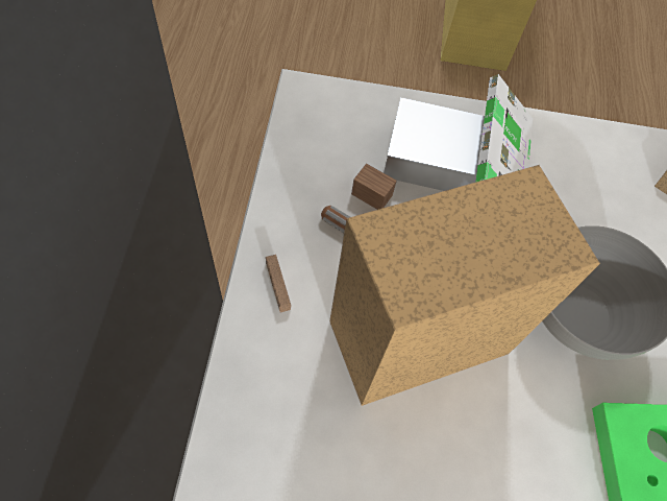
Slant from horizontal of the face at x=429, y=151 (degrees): 0
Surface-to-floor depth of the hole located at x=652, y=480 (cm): 0.7
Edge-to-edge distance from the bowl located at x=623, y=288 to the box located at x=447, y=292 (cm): 2.1
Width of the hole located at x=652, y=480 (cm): 0.9
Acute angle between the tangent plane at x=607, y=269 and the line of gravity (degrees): 38
